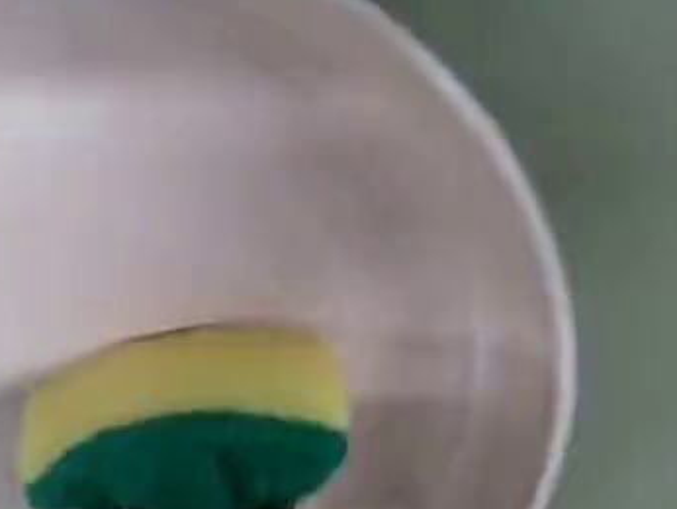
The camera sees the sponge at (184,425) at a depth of 143 mm.
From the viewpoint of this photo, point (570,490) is 194 mm away.
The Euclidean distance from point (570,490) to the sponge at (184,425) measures 105 mm.
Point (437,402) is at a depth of 164 mm.
